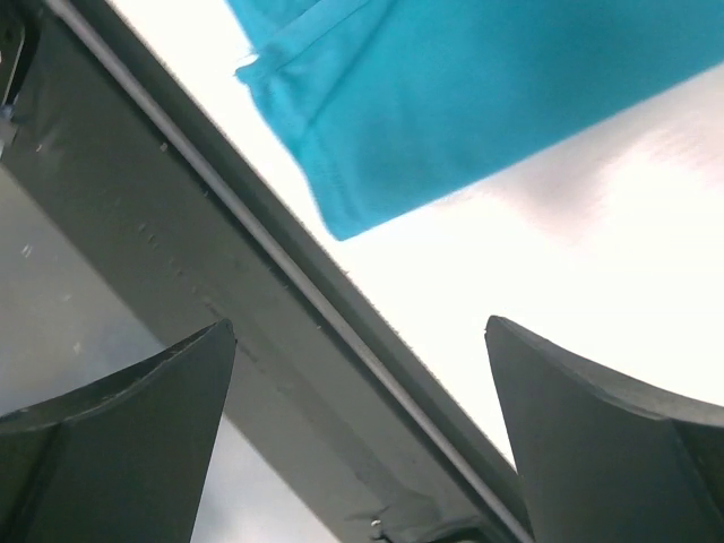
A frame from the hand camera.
the black rail at pixel (226, 294) left-right relation to gripper - Left.
the black rail at pixel (226, 294) axial distance ahead of gripper - 90 mm.
